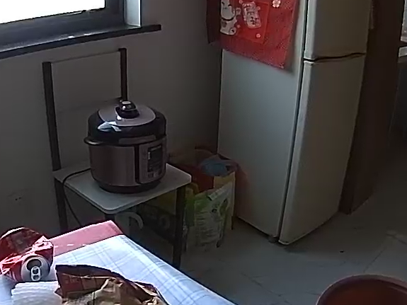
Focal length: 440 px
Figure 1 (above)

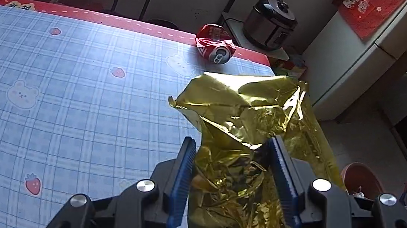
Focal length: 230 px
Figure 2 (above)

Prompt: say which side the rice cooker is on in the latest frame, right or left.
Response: right

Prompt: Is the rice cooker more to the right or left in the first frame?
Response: left

